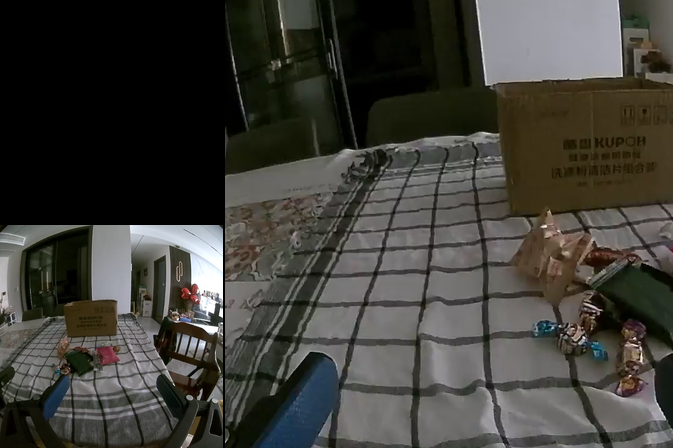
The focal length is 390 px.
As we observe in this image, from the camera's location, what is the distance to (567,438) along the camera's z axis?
197 millimetres

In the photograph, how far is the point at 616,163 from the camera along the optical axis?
1.386ft

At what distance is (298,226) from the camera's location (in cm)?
57.0

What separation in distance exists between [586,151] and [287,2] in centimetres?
185.3

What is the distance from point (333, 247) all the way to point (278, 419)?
42.3 cm

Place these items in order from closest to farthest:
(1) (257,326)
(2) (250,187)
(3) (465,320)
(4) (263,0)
(3) (465,320) < (1) (257,326) < (2) (250,187) < (4) (263,0)

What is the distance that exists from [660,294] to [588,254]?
0.281ft

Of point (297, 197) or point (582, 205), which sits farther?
point (297, 197)

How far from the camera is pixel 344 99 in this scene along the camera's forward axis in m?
1.79

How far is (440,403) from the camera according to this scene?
0.24 m

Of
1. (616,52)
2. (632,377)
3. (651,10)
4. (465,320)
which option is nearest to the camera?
(632,377)

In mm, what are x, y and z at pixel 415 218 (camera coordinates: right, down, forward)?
(-46, -7, 519)

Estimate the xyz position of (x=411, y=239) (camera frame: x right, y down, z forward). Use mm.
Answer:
(-46, 18, 466)

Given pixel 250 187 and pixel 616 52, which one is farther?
pixel 616 52

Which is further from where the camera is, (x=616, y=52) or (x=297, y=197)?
(x=616, y=52)

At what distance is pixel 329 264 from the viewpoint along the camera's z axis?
444mm

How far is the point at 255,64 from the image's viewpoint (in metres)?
1.76

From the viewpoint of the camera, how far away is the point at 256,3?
1603 millimetres

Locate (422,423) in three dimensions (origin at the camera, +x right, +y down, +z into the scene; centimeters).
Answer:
(-2.0, 12.9, 22.8)

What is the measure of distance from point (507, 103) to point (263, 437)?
39.7 cm

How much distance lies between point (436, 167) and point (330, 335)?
444 mm

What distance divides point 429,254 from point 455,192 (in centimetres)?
17.9

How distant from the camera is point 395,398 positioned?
25.1cm
